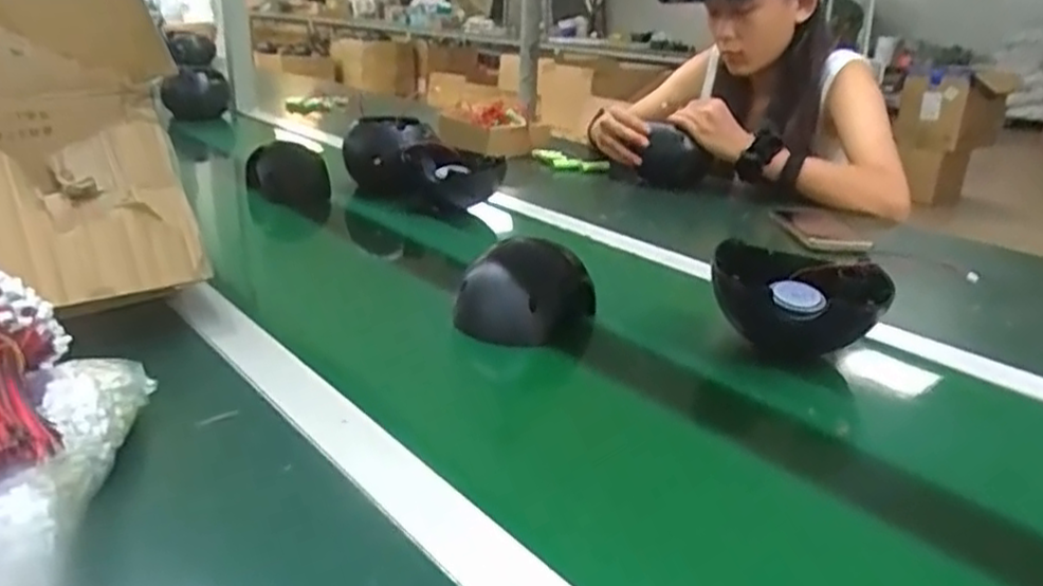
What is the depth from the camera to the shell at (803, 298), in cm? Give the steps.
Edges: (711, 263), (895, 297)
Real size parallel to the image plane ≈ 14.6 cm
Size in the image = sqrt((895 - 711)^2 + (297 - 263)^2) = 187 px
Focal length ≈ 780 px
Depth = focal length * real size / size in the image = 780 * 14.6 / 187 = 60.9 cm
